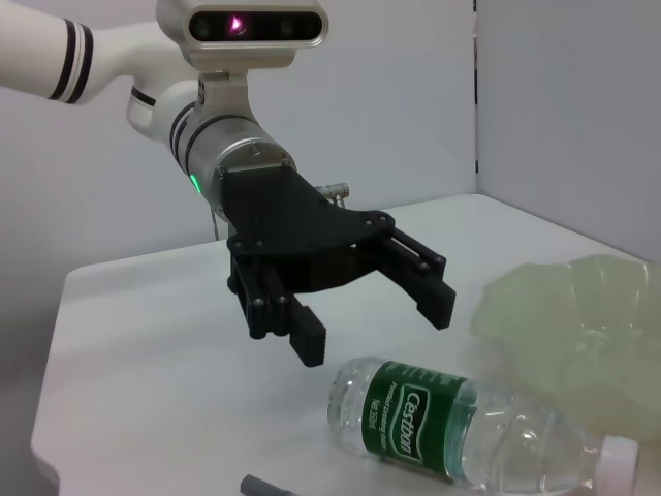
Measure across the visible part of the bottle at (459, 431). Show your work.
Actual span ≈ 17.7 cm
Opposite edges: (329, 402), (634, 472)
Apparent span = sqrt((634 - 329)^2 + (472 - 402)^2) = 313 px
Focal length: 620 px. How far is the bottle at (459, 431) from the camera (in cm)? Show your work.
Distance = focal length * actual span / apparent span = 620 * 17.7 / 313 = 35.1 cm
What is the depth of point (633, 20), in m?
0.61
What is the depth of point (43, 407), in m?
0.51
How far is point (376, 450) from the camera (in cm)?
39.1
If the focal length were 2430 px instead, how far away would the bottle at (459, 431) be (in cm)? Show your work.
Distance = focal length * actual span / apparent span = 2430 * 17.7 / 313 = 137.4 cm
